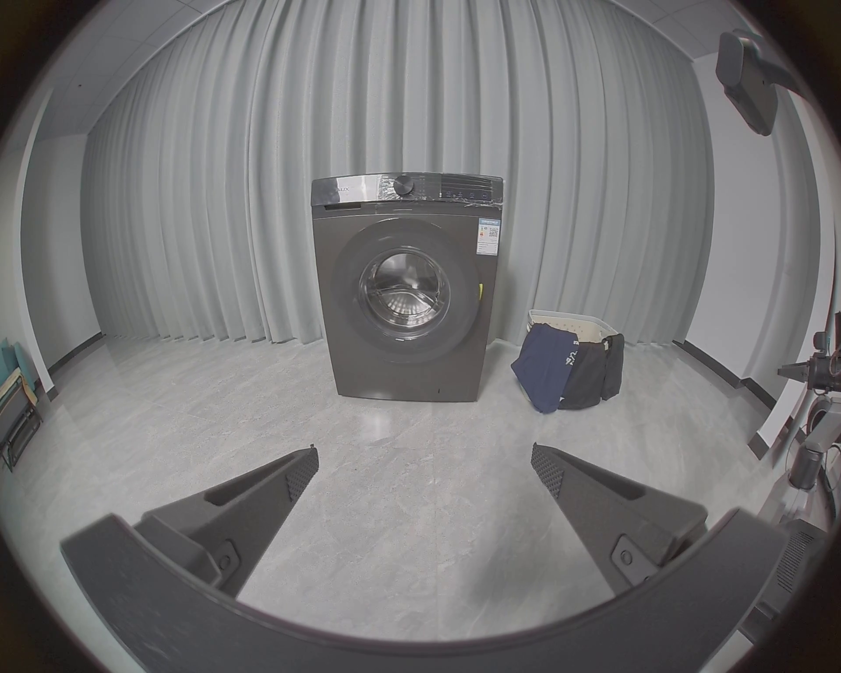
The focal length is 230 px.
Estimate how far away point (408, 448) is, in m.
0.727
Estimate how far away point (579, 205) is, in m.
1.064
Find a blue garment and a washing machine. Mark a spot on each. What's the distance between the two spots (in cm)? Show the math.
Blue garment: at (544, 363), depth ≈ 76.9 cm
Washing machine: at (407, 246), depth ≈ 64.9 cm
Gap in the image plane ≈ 61.3 cm
Depth gap = 76.9 - 64.9 = 12.0 cm
Distance = √(gap in the image plane² + depth gap²) = √(61.3² + 12.0²) = 62.5 cm
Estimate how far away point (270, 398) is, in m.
0.911
